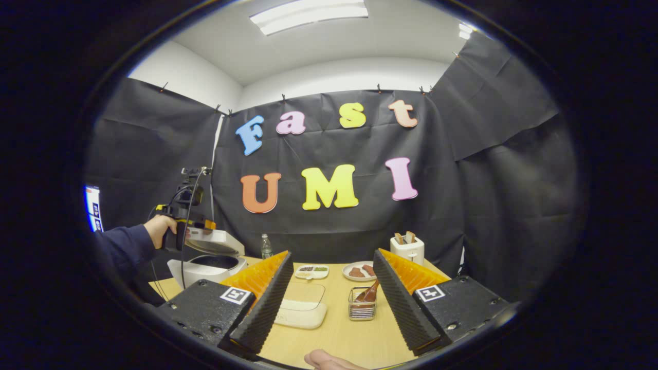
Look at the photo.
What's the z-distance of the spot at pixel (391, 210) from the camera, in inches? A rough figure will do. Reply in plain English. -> In this image, the depth of the spot at pixel (391, 210) is roughly 38in.
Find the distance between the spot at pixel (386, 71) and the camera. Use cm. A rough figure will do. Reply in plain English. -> Along the camera's viewing axis, the spot at pixel (386, 71) is 147cm out.
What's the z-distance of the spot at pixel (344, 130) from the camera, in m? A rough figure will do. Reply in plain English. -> The spot at pixel (344, 130) has a depth from the camera of 1.15m.
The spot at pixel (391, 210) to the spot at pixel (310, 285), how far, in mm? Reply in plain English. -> The actual distance between the spot at pixel (391, 210) and the spot at pixel (310, 285) is close to 681mm.
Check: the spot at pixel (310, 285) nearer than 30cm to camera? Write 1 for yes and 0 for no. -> 0
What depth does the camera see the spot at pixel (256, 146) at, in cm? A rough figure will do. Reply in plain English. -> Along the camera's viewing axis, the spot at pixel (256, 146) is 117cm out.
